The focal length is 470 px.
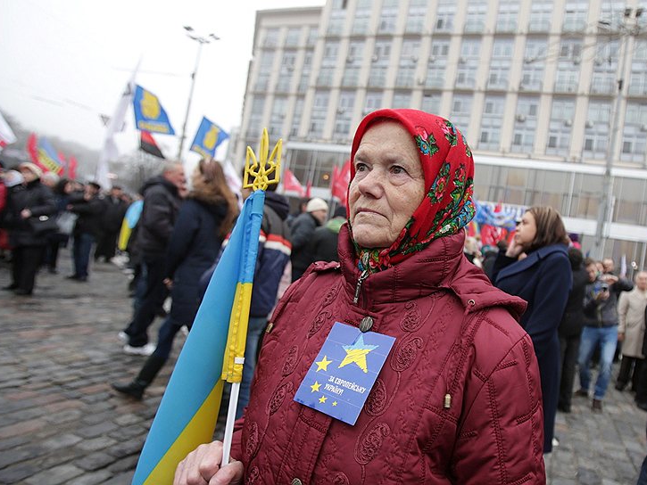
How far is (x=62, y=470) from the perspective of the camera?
3.07 m

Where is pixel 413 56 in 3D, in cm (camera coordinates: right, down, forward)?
(712, -1464, 3661)

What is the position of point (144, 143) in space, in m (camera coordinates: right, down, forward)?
(-4.18, -2.34, 11.48)

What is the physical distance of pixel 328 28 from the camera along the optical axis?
131 ft

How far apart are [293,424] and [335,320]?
0.34 meters

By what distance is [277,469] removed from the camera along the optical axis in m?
1.35

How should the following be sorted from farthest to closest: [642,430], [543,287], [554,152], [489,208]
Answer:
[554,152] → [489,208] → [642,430] → [543,287]

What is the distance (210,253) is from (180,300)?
1.70 ft

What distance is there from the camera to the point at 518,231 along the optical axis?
347 cm

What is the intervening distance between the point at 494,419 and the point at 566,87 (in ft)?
120

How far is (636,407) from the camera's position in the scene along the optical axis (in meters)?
6.41

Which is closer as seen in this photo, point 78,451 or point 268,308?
point 78,451

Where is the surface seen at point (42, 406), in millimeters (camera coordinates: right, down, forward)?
(-2210, 1295, 3940)

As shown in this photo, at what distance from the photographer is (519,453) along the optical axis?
115 centimetres

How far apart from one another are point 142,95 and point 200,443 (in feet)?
36.2

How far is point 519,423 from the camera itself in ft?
3.83

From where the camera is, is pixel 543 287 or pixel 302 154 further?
pixel 302 154

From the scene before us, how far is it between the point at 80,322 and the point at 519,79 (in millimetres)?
34087

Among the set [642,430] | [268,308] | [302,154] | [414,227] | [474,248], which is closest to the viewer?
[414,227]

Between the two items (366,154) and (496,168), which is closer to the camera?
(366,154)

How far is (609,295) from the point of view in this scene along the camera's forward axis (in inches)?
264

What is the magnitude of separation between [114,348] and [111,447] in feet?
8.65

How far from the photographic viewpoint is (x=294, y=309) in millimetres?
1702
